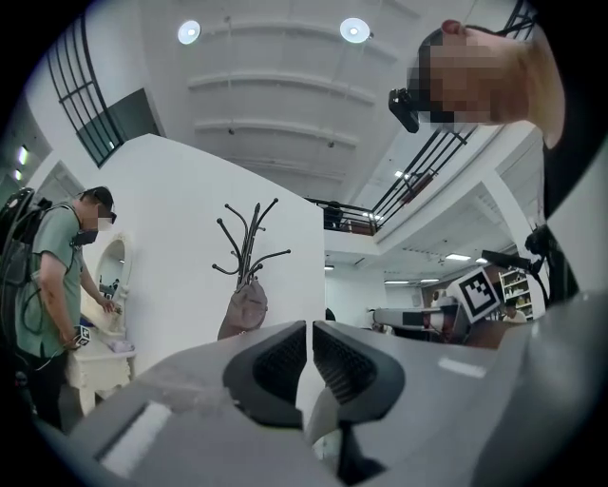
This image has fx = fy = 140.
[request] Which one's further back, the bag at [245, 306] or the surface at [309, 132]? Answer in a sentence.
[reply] Comparing how far the bag at [245, 306] and the surface at [309, 132] are from the camera, the farther is the surface at [309, 132].
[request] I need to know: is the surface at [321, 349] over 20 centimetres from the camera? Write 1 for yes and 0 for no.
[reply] 0
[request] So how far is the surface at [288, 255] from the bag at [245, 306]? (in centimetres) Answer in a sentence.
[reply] The surface at [288, 255] and the bag at [245, 306] are 54.5 centimetres apart.
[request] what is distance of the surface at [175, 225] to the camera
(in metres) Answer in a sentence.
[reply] The surface at [175, 225] appears at a camera distance of 0.869 metres.
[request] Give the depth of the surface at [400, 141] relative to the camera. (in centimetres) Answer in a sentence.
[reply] The distance between the lens and the surface at [400, 141] is 323.4 centimetres.
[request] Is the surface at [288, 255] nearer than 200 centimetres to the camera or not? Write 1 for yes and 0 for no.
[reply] 1
